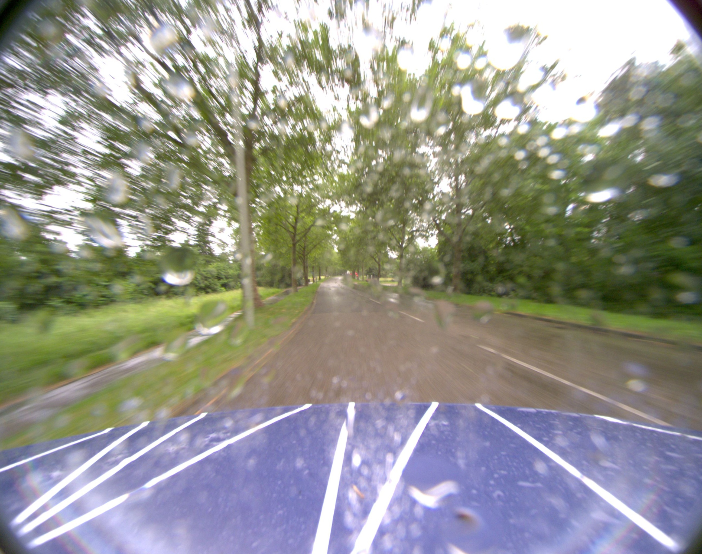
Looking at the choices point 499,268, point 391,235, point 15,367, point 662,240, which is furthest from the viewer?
point 391,235

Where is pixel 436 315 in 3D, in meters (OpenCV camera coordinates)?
(3.34, 1.40, 9.81)

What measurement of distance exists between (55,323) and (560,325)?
27029mm

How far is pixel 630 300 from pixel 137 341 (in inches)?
1007

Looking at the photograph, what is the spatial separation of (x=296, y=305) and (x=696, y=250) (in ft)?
50.6

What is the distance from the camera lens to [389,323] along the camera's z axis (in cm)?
838

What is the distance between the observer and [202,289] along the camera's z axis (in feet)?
120

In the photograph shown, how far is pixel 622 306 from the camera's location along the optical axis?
1183 cm

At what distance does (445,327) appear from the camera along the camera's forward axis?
24.8ft

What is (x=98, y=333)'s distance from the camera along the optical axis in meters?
12.2

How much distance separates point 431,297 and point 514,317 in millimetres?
7201

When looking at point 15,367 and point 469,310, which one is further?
point 469,310

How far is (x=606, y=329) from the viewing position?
250 inches

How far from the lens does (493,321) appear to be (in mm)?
10450

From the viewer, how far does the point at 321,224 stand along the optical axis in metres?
30.5

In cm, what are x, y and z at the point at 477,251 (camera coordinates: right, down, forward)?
(1521, -339, 2997)

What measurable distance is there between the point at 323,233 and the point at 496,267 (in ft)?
75.1

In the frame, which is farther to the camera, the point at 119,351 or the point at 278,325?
the point at 119,351

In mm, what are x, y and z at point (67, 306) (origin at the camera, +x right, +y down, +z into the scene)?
(-21665, 2026, 18763)

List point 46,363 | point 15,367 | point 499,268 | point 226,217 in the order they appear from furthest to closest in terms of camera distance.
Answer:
1. point 499,268
2. point 46,363
3. point 15,367
4. point 226,217

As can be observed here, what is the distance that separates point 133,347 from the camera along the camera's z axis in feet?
36.1

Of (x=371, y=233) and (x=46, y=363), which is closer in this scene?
(x=46, y=363)

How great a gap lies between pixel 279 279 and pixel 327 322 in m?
60.9
